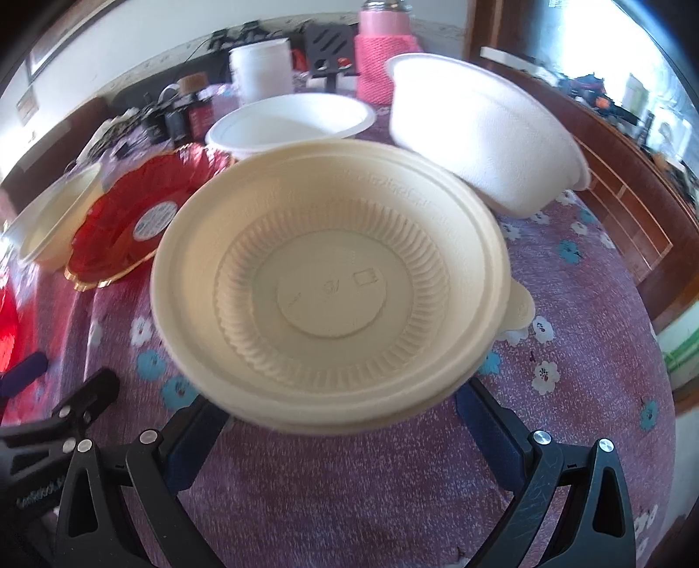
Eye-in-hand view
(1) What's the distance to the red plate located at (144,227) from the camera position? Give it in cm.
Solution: The red plate located at (144,227) sits about 17.0 centimetres away.
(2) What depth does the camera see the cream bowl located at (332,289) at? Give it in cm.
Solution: The camera is 13.7 centimetres from the cream bowl located at (332,289).
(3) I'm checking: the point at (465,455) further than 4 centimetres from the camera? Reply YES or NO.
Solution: YES
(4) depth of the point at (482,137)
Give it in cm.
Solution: Depth: 9.7 centimetres.
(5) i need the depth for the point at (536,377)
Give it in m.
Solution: Estimated at 0.112 metres.
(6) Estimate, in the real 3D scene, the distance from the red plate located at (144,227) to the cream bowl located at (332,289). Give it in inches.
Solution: Best guess: 6.8 inches.
